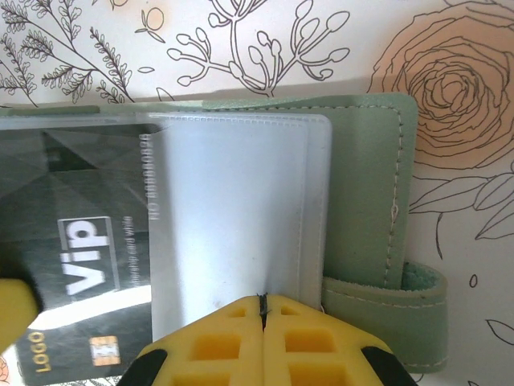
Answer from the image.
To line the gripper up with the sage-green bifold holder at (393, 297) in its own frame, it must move 2 cm up.
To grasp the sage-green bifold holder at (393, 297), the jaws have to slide right.
